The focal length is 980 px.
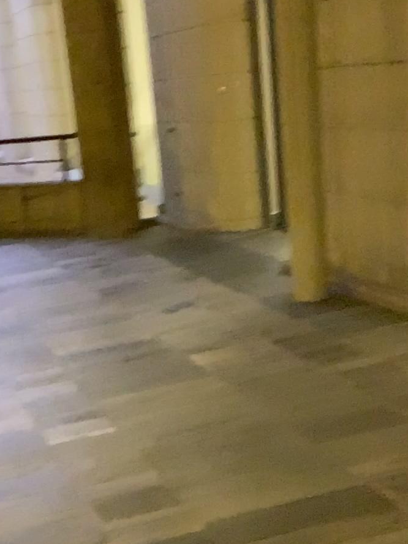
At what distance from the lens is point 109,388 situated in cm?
454

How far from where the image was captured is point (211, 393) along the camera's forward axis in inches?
171

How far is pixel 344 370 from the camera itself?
4.47 meters

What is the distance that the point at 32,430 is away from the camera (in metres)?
4.14

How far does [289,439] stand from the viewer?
3.76 meters

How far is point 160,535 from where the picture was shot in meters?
3.08
